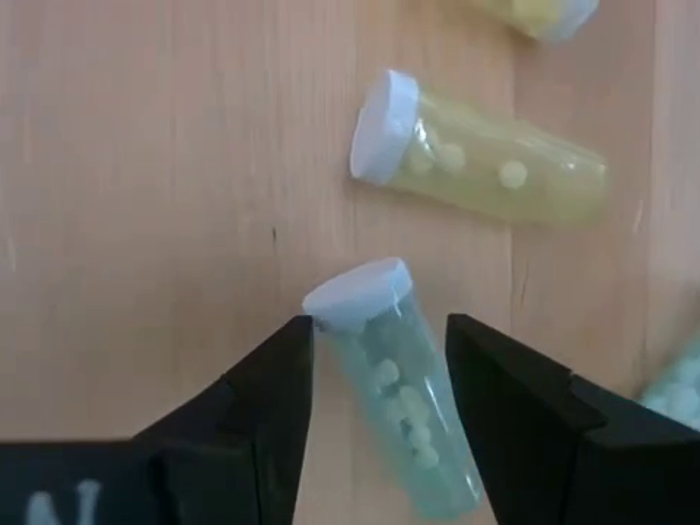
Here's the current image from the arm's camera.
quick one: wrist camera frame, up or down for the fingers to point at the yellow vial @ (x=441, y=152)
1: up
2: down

1

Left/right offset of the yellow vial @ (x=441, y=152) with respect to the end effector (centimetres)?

Right by 1.3 cm.

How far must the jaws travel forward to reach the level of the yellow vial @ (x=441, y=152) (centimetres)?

1.5 cm.

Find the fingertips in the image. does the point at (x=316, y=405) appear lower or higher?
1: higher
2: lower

2

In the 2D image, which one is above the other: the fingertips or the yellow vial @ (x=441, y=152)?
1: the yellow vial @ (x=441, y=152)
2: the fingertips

1

